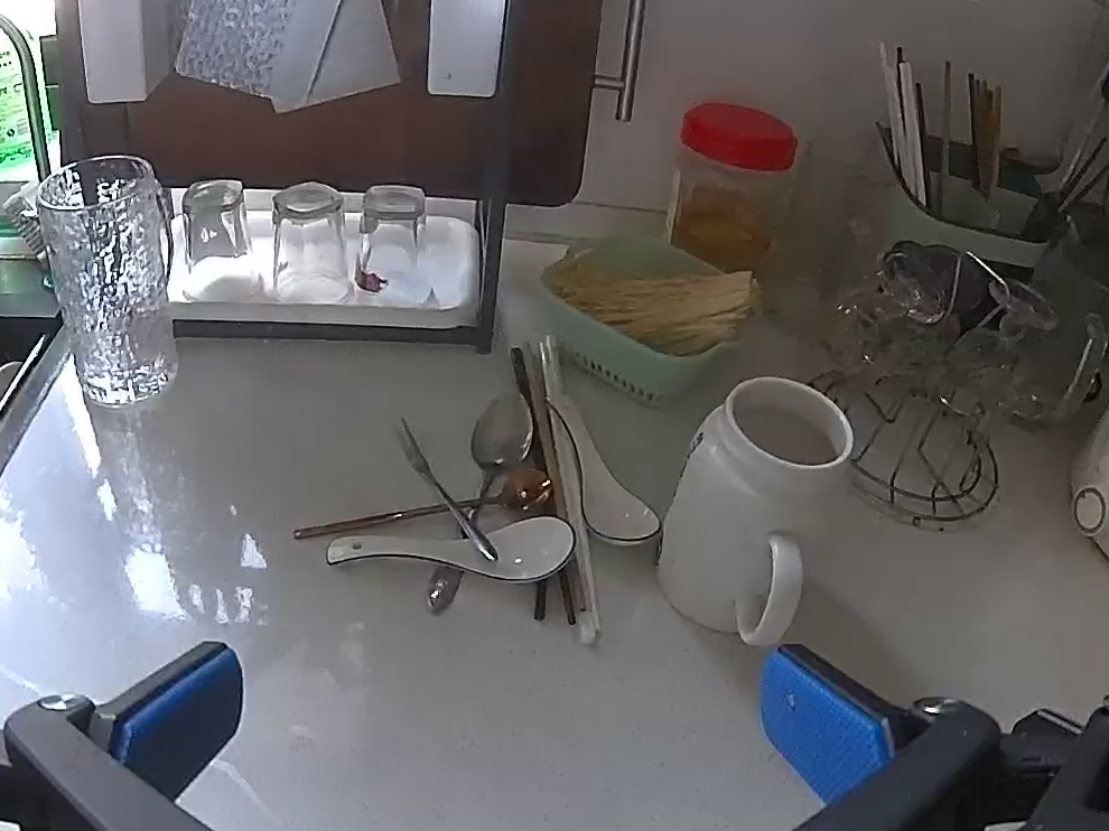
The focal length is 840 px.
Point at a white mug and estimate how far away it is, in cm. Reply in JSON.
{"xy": [726, 495], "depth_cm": 39.8}
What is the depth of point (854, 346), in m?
0.55
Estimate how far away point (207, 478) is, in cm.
49.7
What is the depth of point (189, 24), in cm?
44.2
